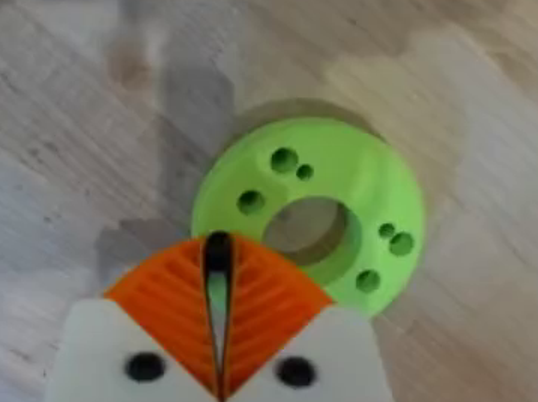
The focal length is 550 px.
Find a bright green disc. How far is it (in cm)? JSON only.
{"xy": [308, 158], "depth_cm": 19.3}
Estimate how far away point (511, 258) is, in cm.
23.8
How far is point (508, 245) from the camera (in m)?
0.236
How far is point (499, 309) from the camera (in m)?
0.248
